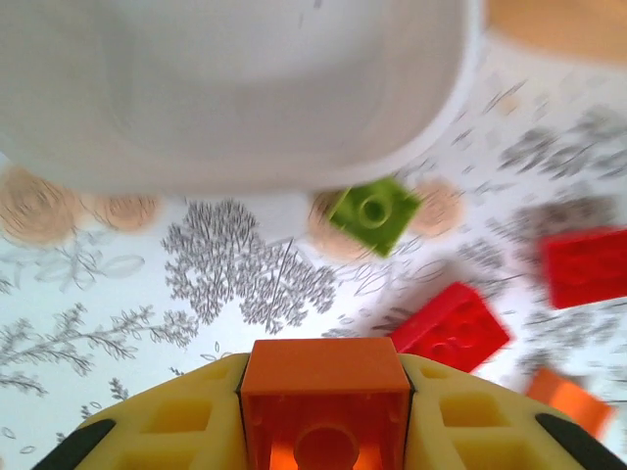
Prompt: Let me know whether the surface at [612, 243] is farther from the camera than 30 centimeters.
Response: Nope

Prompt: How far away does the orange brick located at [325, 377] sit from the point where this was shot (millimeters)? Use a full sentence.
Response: The orange brick located at [325, 377] has a depth from the camera of 74 millimeters.

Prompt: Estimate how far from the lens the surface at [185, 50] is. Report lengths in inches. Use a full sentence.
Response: Relative to the camera, the surface at [185, 50] sits at a depth of 6.8 inches.

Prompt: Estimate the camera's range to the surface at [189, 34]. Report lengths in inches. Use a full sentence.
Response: The distance between the lens and the surface at [189, 34] is 6.8 inches.

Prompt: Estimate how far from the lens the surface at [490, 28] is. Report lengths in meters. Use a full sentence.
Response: Relative to the camera, the surface at [490, 28] sits at a depth of 0.185 meters.

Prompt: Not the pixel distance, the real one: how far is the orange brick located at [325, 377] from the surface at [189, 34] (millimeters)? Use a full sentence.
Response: As the crow flies, the orange brick located at [325, 377] to the surface at [189, 34] is 166 millimeters.

